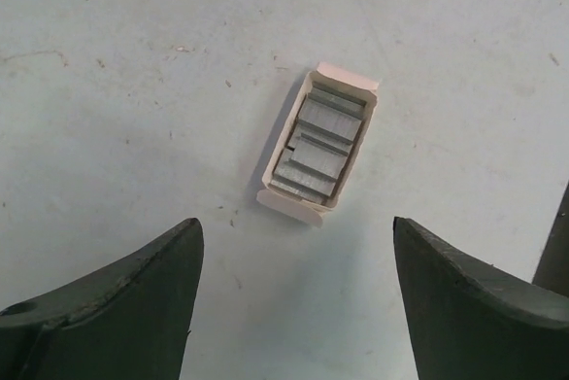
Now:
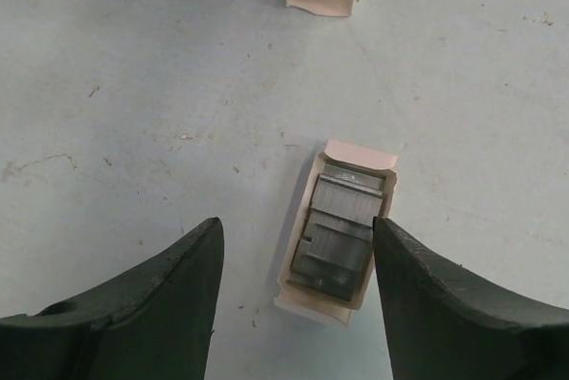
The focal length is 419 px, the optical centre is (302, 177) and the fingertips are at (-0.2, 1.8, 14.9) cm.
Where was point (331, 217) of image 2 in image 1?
[315, 130]
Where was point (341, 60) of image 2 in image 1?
[335, 0]
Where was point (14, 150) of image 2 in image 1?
[0, 40]
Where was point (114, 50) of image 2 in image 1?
out of view
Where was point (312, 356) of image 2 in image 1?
[285, 251]
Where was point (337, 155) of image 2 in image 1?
[328, 73]
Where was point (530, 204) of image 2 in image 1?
[484, 141]
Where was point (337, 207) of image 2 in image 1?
[321, 122]
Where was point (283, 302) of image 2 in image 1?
[264, 200]
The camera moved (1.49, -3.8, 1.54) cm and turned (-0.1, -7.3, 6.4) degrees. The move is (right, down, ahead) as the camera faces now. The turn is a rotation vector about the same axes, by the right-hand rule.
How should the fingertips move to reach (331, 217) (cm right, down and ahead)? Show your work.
In image 1: (315, 130)
Lens distortion: small
Corrected for the turn = (315, 130) rotated by (0.1, 7.3, -6.4) degrees = (363, 125)
Disparity in y = 125 - 217 = -92 px
Pixels from centre = 125 - 177 = -52 px
Depth = (focal length * move down - pixels from centre * move ahead) / disparity = (419 * (-3.8) - (-52) * 1.54) / (-92) = (-1592.2 - (-80.08)) / (-92) = -1512.12 / (-92) = 16.4 cm
Right of the camera = (x - centre x) * depth / focal length = (331 - 302) * 16.4 / 419 = 1.1 cm
Down from the camera = (y - centre y) * depth / focal length = (217 - 177) * 16.4 / 419 = 1.6 cm
Offset = (right, down, depth) - fingertips = (1.1, 1.6, 16.4) - (-0.2, 1.8, 14.9) = (1.3, -0.2, 1.5) cm
Between the fingers? maybe
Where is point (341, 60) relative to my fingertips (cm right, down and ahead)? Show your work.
In image 1: (335, 0)
Lens distortion: small
Corrected for the turn = (335, 0) rotated by (0.1, 7.3, -6.4) degrees = (369, -9)
Disparity in y = -9 - 60 = -69 px
Pixels from centre = -9 - 177 = -186 px
Depth = (focal length * move down - pixels from centre * move ahead) / disparity = (419 * (-3.8) - (-186) * 1.54) / (-69) = (-1592.2 - (-286.44)) / (-69) = -1305.76 / (-69) = 18.9 cm
Right of the camera = (x - centre x) * depth / focal length = (341 - 302) * 18.9 / 419 = 1.8 cm
Down from the camera = (y - centre y) * depth / focal length = (60 - 177) * 18.9 / 419 = -5.3 cm
Offset = (right, down, depth) - fingertips = (1.8, -5.3, 18.9) - (-0.2, 1.8, 14.9) = (2.0, -7.1, 4.0) cm
Between the fingers? no
